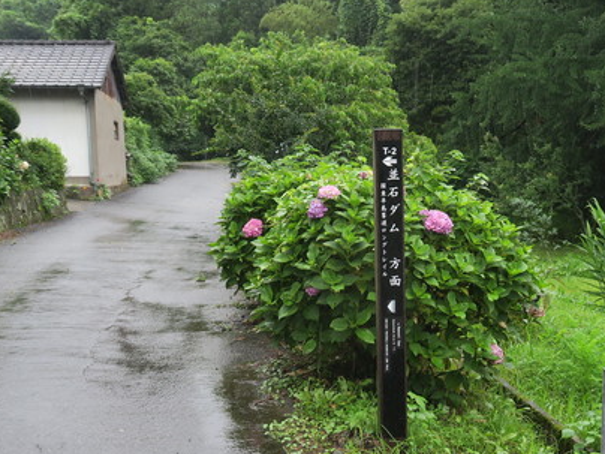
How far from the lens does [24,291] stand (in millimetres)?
9857

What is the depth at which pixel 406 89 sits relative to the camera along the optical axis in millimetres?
30471

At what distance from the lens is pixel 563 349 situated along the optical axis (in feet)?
20.2

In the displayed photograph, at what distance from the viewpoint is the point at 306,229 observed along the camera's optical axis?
5.32 metres

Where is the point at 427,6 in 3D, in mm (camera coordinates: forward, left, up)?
(31789, -4934, 8594)

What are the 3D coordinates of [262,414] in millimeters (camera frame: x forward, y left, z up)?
(5228, 262, -1234)

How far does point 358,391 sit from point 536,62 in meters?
13.1

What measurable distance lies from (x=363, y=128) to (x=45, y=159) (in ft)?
33.2

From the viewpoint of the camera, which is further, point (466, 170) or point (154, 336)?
point (466, 170)

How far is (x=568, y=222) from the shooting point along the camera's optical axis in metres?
20.6

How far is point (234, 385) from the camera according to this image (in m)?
5.91

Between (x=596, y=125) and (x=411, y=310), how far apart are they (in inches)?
472

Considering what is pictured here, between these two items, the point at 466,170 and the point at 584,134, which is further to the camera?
the point at 466,170

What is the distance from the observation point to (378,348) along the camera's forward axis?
4.36 metres

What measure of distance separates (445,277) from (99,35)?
49.7 meters

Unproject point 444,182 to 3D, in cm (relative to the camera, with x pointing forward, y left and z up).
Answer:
(570, -102, 32)

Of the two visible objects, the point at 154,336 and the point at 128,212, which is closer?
the point at 154,336

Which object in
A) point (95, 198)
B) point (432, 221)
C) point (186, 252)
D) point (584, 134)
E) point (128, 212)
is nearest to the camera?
point (432, 221)

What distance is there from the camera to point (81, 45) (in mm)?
30029

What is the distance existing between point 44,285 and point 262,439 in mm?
6292

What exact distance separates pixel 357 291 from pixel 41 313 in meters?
4.73

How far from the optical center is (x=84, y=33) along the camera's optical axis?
50916mm

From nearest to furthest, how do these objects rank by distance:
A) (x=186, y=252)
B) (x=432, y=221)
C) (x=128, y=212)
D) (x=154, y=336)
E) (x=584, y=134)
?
(x=432, y=221) < (x=154, y=336) < (x=186, y=252) < (x=584, y=134) < (x=128, y=212)
